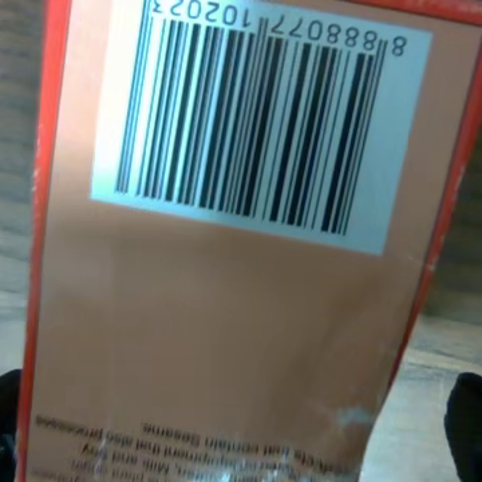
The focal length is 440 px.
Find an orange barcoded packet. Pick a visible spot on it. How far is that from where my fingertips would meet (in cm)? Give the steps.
Where the fingertips would meet: at (236, 395), depth ≈ 9.5 cm
Orange barcoded packet: at (259, 125), depth ≈ 5.6 cm
Forward = object depth - fingertip depth = 5.6 - 9.5 = -3.9 cm
Right of the fingertips ≈ 0.3 cm
Down from the fingertips ≈ -4.9 cm
Distance = √(forward² + right² + down²) = √((-3.9)² + 0.3² + (-4.9)²) = 6.3 cm
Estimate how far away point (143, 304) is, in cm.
6.1
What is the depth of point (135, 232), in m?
0.06
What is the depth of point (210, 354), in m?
0.06
